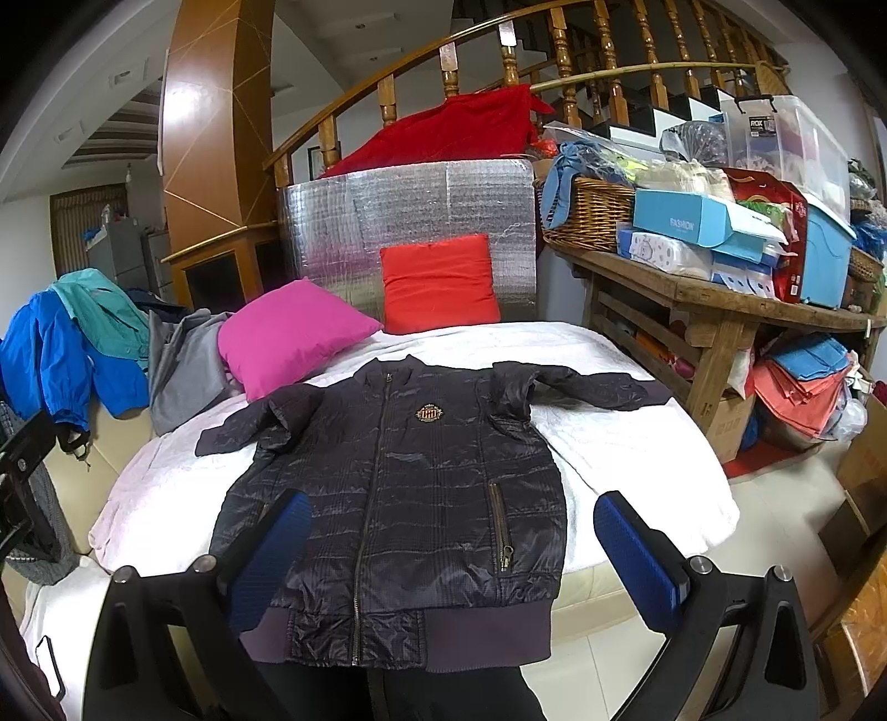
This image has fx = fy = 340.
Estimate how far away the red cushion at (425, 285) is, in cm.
124.9
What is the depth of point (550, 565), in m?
0.350
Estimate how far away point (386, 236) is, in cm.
123.8
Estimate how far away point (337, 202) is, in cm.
113.7
